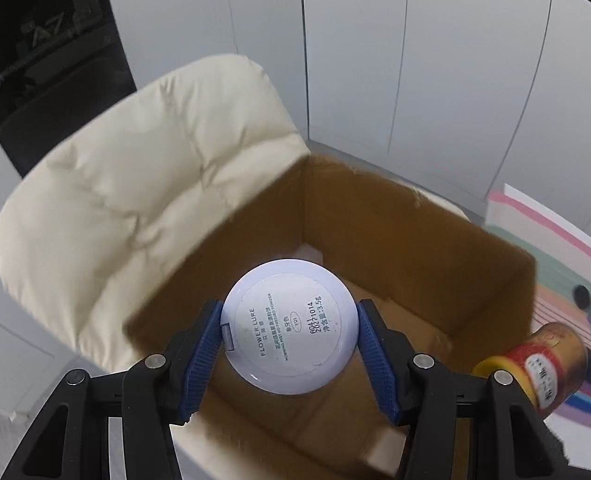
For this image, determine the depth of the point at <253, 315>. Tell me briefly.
11.2 cm or so.

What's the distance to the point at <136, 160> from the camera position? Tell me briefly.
32.9 cm, roughly.

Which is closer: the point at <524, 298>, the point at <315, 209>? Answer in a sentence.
The point at <524, 298> is the nearer one.

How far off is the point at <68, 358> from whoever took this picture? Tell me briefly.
Close to 72.1 cm.

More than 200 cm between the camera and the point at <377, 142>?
No

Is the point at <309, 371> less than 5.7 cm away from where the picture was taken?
No

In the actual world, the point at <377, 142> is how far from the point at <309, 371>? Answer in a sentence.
It comes to 121.7 cm.

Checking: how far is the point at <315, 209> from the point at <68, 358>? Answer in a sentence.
I'd say 101.8 cm.

